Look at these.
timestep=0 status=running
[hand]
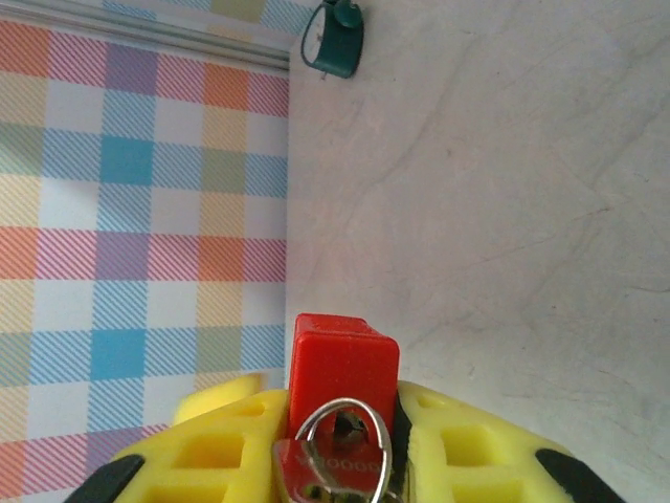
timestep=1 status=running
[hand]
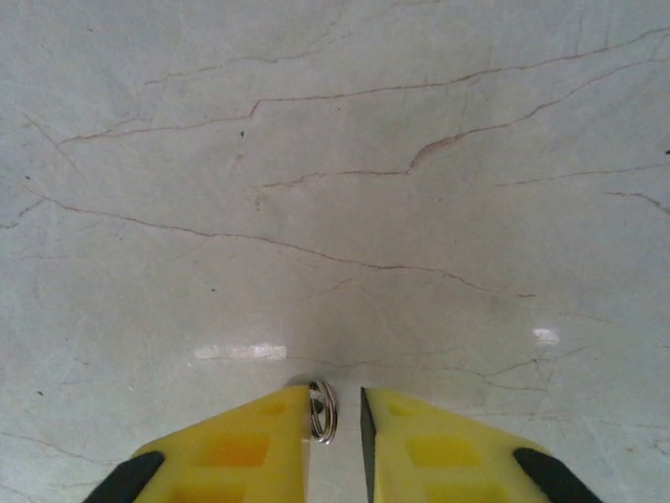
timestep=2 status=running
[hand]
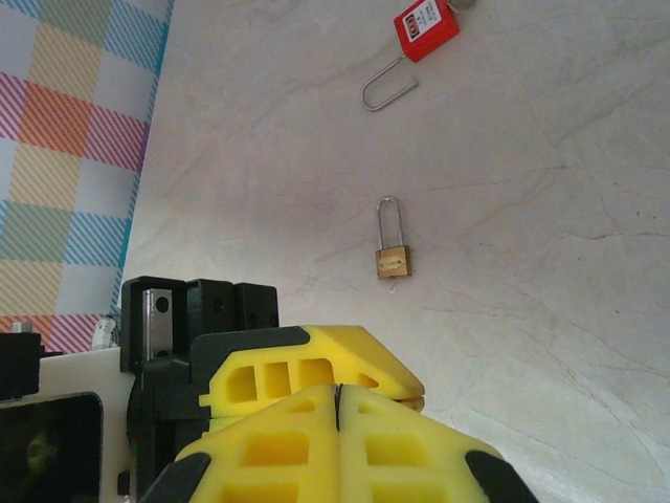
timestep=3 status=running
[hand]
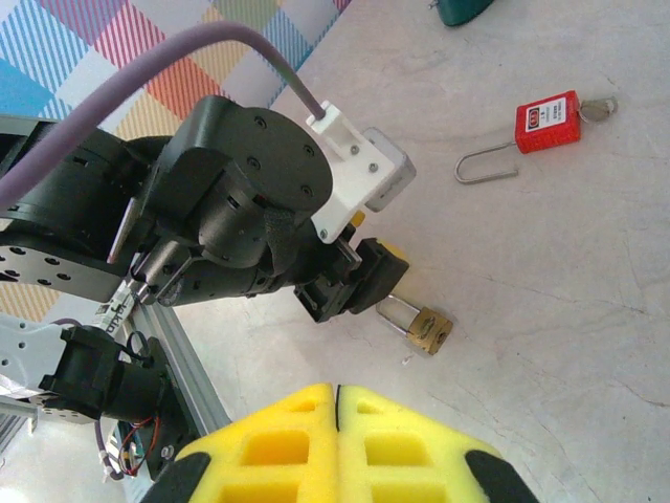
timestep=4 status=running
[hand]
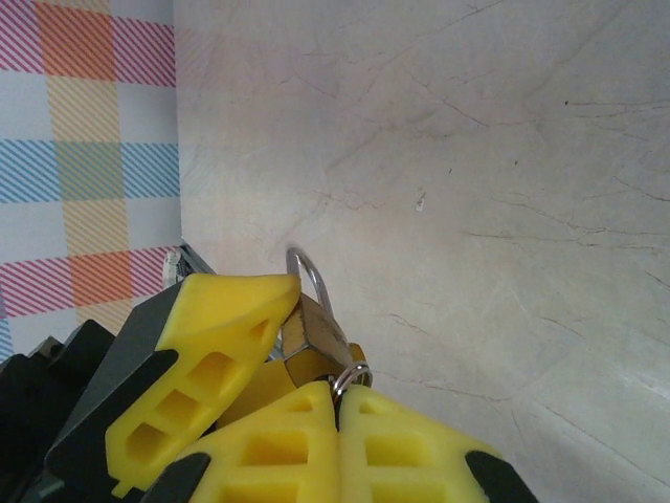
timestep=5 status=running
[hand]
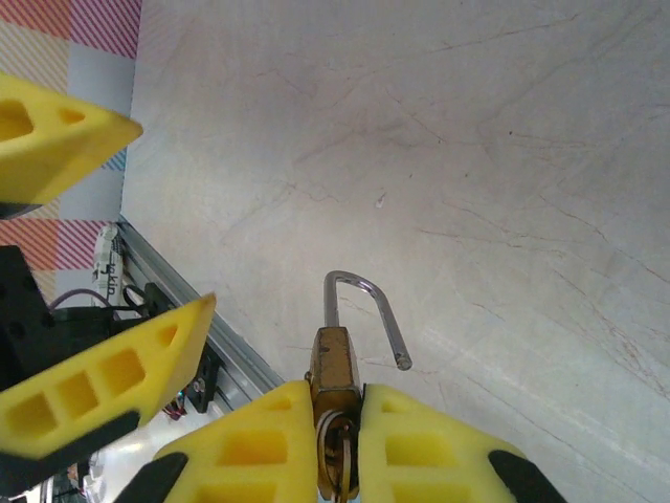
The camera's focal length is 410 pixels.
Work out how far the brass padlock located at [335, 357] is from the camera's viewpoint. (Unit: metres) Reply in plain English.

The z-distance from the camera to the brass padlock located at [335, 357] is 0.092 m.

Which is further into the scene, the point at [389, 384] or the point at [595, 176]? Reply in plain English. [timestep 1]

Depth comparison of the point at [389, 384] and the point at [595, 176]: the farther is the point at [389, 384].

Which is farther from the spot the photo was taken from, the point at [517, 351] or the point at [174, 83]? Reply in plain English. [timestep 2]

Comparing the point at [174, 83] and the point at [517, 351], the more distant object is the point at [174, 83].

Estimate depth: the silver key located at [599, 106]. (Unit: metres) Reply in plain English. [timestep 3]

The z-distance from the camera to the silver key located at [599, 106] is 0.314 m.

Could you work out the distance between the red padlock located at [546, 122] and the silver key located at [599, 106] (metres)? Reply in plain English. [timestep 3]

The vector from the red padlock located at [546, 122] to the silver key located at [599, 106] has a length of 0.037 m.

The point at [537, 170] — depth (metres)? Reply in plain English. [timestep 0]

The point at [537, 170] is at a depth of 0.276 m.

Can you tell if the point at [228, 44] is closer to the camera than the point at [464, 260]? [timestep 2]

No

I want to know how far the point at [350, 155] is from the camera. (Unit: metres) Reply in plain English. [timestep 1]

By my estimate, the point at [350, 155] is 0.085 m from the camera.

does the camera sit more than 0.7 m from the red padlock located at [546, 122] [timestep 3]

No

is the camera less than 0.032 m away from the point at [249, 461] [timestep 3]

No

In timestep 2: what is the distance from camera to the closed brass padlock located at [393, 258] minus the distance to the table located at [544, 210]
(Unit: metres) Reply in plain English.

From the viewpoint, the closed brass padlock located at [393, 258] is farther than the table located at [544, 210] by approximately 0.060 m.

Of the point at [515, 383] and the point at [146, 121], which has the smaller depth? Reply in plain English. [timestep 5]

Checking the point at [515, 383] against the point at [146, 121], the one with less depth is the point at [515, 383].

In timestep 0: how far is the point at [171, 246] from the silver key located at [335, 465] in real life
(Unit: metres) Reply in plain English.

The silver key located at [335, 465] and the point at [171, 246] sit about 0.763 m from each other.

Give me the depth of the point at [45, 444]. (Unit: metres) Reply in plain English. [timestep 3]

The camera sees the point at [45, 444] at a depth of 0.639 m.

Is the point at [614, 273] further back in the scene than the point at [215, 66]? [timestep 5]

No

